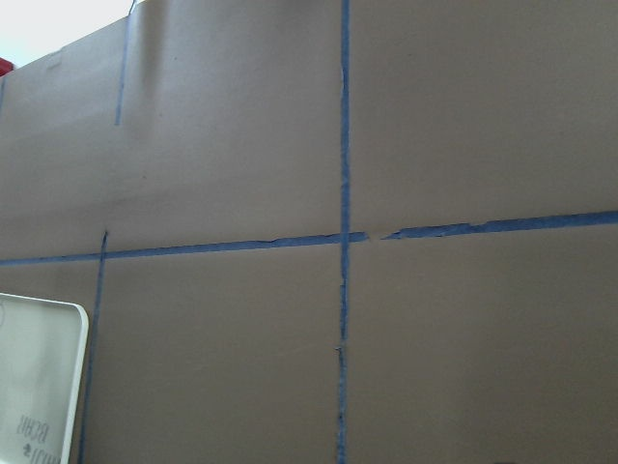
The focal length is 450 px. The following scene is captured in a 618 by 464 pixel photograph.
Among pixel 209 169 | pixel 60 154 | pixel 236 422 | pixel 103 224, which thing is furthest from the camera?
pixel 60 154

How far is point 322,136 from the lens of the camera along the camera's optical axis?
498mm

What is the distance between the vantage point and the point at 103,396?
1.994 ft

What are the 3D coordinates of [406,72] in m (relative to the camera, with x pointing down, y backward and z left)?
(-0.163, -0.458, -0.098)

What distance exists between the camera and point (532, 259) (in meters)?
0.369

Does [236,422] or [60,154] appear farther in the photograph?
[60,154]

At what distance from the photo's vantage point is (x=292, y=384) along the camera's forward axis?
0.464 metres

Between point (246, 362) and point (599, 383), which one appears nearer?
point (599, 383)

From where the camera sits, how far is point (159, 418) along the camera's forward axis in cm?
54.9

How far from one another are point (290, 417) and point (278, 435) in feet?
0.078

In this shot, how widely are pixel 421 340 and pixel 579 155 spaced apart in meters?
0.205

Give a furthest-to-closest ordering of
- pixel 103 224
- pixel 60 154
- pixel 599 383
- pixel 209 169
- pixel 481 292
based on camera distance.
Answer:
1. pixel 60 154
2. pixel 103 224
3. pixel 209 169
4. pixel 481 292
5. pixel 599 383

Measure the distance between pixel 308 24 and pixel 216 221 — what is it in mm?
263

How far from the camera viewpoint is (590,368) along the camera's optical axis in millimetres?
337

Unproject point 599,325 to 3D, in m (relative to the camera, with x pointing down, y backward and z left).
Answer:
(0.072, -0.339, -0.220)

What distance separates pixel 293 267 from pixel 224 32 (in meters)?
0.346

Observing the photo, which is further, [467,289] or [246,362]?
[246,362]

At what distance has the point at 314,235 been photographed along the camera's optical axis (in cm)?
48.1

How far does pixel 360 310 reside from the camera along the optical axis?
0.439 metres

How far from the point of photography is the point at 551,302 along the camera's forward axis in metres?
0.358

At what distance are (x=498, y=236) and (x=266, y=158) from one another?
27.5 cm

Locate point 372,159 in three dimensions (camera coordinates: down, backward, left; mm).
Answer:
(-73, -461, -64)

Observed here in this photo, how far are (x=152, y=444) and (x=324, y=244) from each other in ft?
1.095
